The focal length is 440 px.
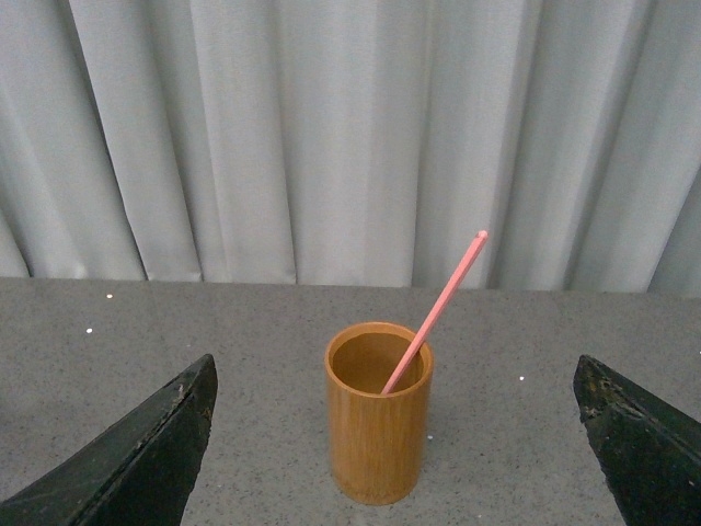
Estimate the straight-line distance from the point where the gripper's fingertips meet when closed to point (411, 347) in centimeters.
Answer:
24.3

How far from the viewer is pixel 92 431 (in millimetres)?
420

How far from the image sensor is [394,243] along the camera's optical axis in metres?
0.605

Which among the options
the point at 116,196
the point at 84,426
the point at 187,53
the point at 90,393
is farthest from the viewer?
the point at 116,196

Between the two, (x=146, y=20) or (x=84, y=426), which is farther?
(x=146, y=20)

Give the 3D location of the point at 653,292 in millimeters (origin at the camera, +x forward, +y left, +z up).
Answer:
(652, -456, -36)

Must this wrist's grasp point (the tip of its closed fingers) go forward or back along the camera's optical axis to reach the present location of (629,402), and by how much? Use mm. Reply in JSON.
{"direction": "back", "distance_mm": 19}

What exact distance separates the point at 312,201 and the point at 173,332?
0.248 m

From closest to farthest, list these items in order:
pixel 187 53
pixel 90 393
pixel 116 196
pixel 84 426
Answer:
1. pixel 84 426
2. pixel 90 393
3. pixel 187 53
4. pixel 116 196

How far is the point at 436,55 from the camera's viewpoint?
0.510 metres

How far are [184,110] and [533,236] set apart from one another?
50.6cm

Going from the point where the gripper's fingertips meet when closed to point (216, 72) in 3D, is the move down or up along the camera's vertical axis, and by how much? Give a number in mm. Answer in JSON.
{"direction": "up", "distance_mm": 240}

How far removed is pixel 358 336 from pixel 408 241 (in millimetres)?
290

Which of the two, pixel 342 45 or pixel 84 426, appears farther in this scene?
pixel 342 45

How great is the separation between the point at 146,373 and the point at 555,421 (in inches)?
17.27

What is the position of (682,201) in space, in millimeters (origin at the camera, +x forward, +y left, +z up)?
(558, -429, 87)

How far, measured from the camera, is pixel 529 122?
1.832ft

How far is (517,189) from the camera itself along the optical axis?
1.991ft

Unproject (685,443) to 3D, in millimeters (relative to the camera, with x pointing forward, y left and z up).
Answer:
(70, -54, -29)

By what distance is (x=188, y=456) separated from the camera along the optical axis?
0.085 m

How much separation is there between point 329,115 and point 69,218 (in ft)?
1.272

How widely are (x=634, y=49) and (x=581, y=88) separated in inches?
2.51

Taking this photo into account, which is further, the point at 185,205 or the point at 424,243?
the point at 424,243

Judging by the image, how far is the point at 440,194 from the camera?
1.963 ft

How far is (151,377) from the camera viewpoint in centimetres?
48.2

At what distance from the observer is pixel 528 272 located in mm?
662

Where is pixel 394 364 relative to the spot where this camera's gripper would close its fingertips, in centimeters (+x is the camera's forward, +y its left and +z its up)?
(26.1, -2.8, -5.7)
